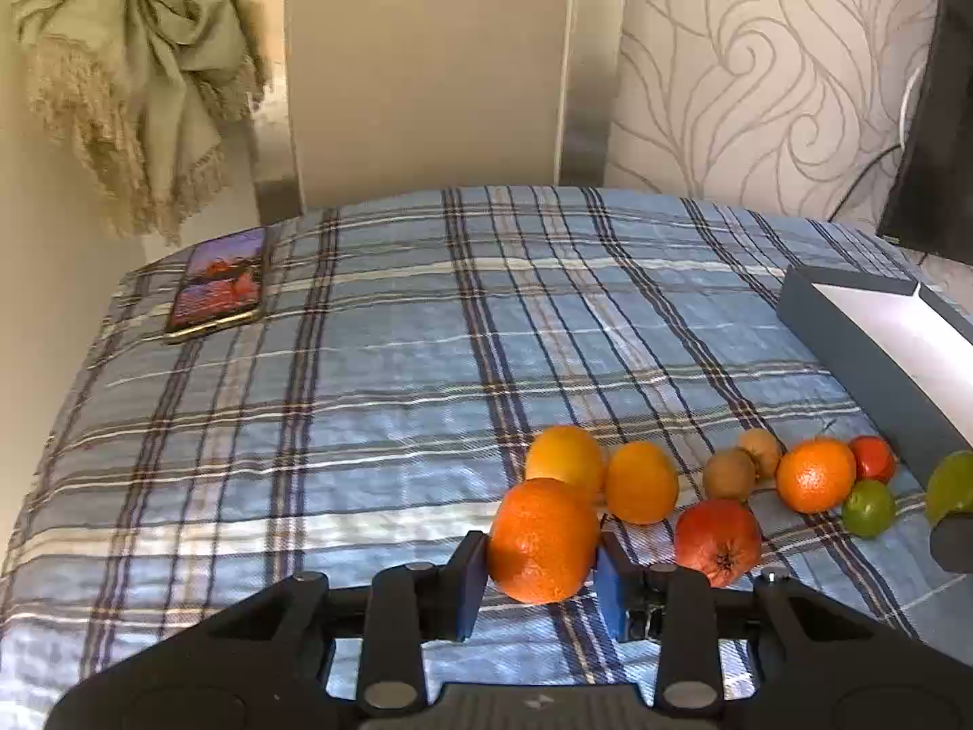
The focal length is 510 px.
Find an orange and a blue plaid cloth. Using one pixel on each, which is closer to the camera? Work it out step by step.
Orange: pixel (544, 534), depth ~ 13.6 cm
Blue plaid cloth: pixel (345, 433), depth ~ 22.7 cm
Comparison: 13.6 < 22.7
Closer: orange
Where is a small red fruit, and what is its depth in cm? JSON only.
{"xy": [876, 463], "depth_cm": 20.6}
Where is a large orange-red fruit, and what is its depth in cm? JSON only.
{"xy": [718, 534], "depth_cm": 16.8}
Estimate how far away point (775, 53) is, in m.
0.467
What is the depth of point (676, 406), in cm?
25.8
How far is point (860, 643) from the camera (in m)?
0.061
